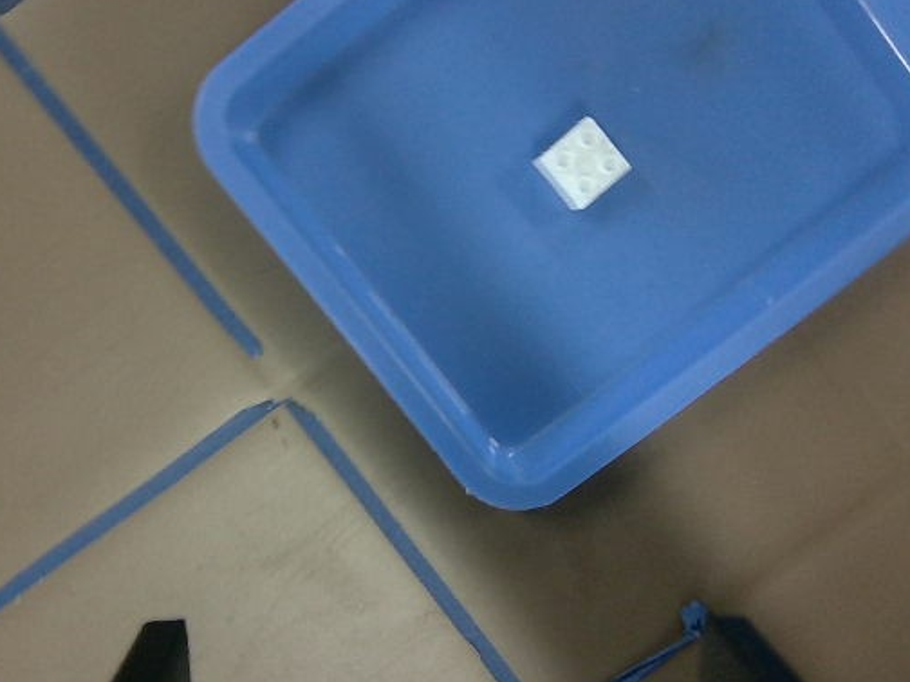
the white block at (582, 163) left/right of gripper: right
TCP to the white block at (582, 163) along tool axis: 10.5 in
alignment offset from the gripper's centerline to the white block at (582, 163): right 3.3 in, then up 4.3 in
